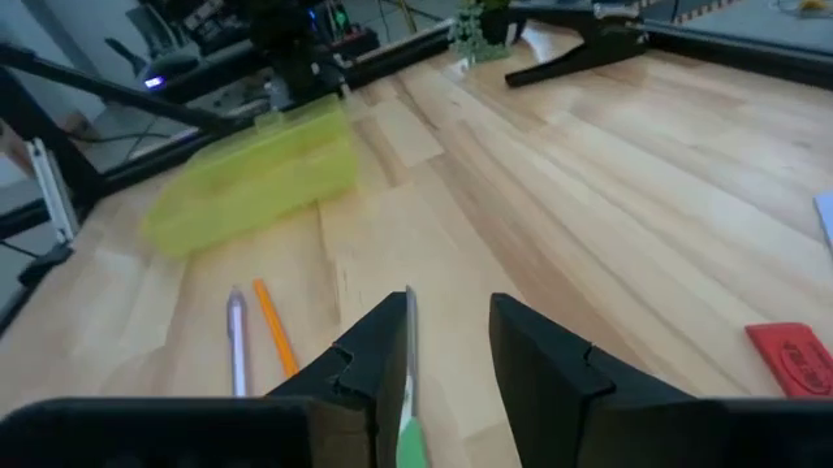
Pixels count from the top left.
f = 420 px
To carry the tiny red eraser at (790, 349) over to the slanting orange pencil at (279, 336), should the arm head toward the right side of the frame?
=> No
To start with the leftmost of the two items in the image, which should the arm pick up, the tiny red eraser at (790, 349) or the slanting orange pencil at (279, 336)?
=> The slanting orange pencil
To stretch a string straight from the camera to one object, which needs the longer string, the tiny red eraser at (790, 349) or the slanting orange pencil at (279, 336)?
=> The slanting orange pencil
